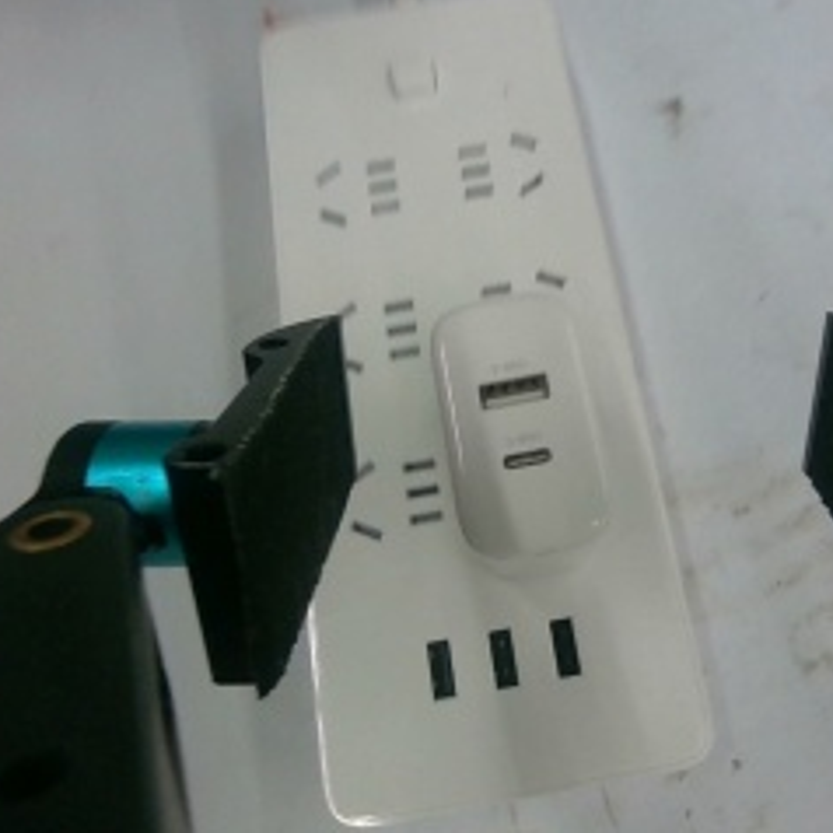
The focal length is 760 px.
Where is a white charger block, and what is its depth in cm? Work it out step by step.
Position in the image: (523, 425)
Edge pixels: (491, 295), (542, 549)
Size in pixels = √((542 - 491)² + (549 - 295)²) = 259 px
True size ≈ 6.5 cm
Depth = focal length × true size / size in pixels = 760 × 6.5 / 259 = 19.1 cm
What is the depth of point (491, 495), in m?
0.177
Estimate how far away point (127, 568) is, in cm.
6.8
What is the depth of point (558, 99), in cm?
21.1
